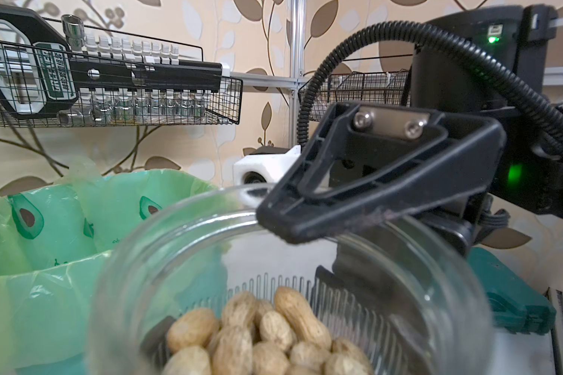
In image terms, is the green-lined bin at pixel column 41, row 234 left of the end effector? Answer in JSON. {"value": true}
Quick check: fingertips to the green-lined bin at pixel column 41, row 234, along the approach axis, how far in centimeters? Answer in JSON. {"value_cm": 18.0}
